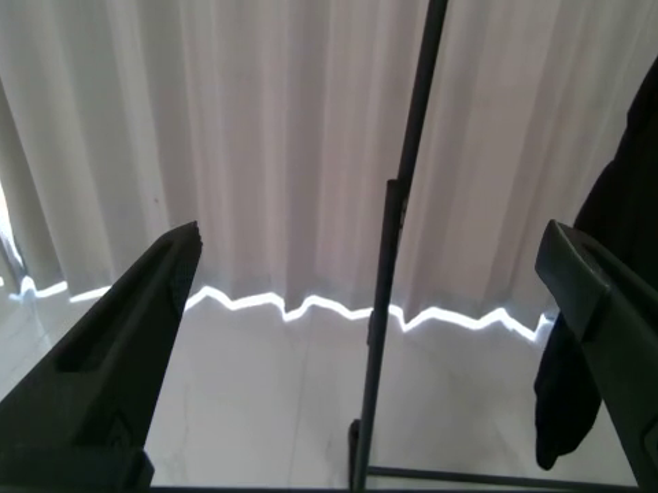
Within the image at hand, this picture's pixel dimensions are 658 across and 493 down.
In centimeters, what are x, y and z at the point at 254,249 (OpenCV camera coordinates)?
(-24.4, 1.1, 145.1)

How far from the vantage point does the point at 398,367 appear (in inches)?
52.11

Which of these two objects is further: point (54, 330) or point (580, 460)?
point (54, 330)

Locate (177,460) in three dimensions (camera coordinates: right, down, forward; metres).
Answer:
(-0.353, 0.498, 1.033)

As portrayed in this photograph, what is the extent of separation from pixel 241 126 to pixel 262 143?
71mm

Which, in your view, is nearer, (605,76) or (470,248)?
(605,76)

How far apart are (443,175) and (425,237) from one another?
20.7cm

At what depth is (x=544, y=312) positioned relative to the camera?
148.5 centimetres

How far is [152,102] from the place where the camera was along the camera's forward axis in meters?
1.213

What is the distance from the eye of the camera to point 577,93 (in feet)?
3.838

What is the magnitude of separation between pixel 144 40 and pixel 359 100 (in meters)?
0.568

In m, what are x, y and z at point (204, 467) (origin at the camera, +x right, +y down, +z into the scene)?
(-0.287, 0.510, 1.025)

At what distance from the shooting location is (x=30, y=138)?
126.8 cm

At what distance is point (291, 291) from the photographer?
1493mm

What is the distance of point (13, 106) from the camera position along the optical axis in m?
1.220

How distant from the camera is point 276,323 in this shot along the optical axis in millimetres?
1435

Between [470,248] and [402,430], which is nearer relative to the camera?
[402,430]

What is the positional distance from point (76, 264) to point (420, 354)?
1.152m

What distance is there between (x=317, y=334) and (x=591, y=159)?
37.52 inches

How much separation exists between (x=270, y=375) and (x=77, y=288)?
30.06 inches

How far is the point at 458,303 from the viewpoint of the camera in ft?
4.998
